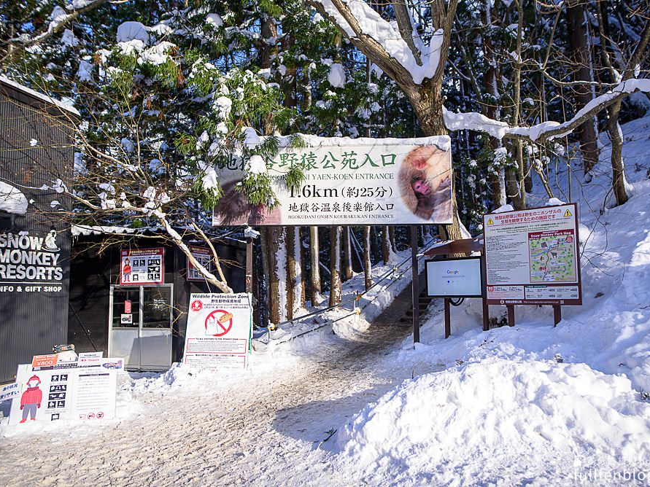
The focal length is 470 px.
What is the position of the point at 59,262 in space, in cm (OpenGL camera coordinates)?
(-568, -41, -1014)

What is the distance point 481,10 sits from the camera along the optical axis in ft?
53.2

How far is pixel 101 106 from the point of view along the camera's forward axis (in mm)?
12250

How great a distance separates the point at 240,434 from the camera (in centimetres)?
572

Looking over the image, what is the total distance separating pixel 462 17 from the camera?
16.3 m

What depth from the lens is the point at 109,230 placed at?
428 inches

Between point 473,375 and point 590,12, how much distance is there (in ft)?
60.6

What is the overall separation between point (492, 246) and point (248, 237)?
5.64 metres

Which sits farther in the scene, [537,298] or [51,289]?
[51,289]

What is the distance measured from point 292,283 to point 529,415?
1087 cm

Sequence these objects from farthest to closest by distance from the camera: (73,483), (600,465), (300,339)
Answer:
(300,339) > (73,483) > (600,465)

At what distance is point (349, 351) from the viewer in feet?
38.1

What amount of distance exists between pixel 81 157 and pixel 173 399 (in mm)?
7705

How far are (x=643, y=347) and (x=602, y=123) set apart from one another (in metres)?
22.5

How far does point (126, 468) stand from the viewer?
4.84 meters

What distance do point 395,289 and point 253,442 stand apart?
55.7ft

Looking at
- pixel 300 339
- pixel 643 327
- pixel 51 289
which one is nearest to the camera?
pixel 643 327

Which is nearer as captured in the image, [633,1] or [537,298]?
[537,298]

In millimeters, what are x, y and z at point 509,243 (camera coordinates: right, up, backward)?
(3404, -6, -8567)

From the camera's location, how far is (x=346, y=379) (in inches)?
329

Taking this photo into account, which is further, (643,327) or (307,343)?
(307,343)

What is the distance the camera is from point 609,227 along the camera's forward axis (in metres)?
10.8

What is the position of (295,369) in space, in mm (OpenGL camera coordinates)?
(-590, -2573, -9537)
